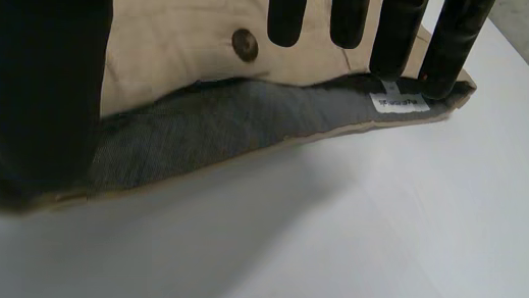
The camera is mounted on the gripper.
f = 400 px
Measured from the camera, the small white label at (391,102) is 303 millimetres away.
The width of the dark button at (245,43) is 18 millimetres.
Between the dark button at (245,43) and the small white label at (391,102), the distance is 132 millimetres.
